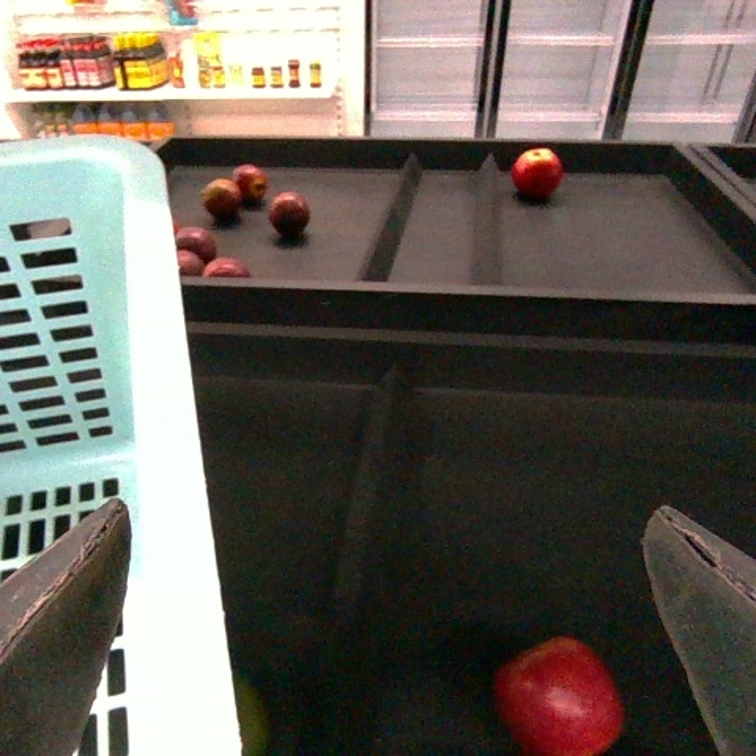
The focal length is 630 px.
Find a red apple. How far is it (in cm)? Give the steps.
Pixel: (289, 211)
Edge pixels: (289, 192), (289, 237)
Apparent span = 237 - 192 = 45 px
Physical span ≈ 7.5 cm
Depth = focal length * physical span / apparent span = 630 * 7.5 / 45 = 105.0 cm
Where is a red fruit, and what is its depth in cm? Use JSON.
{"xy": [578, 712], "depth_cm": 39.0}
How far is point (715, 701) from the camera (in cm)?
8.4
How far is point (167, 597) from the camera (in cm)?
13.6
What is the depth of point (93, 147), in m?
0.26
